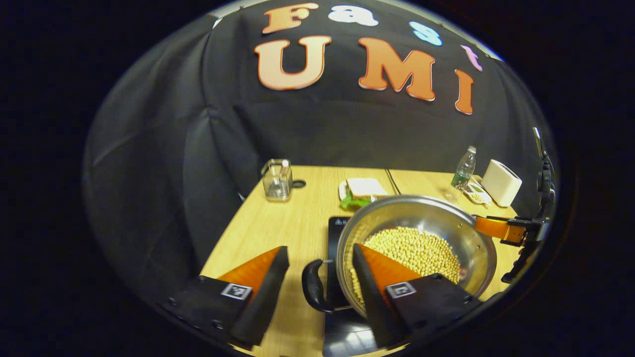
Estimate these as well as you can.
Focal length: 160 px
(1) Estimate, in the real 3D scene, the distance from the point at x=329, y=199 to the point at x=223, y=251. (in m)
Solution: 0.324m.
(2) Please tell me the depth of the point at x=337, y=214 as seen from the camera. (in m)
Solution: 0.393m.
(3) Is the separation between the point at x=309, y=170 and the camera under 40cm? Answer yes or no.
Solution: No.
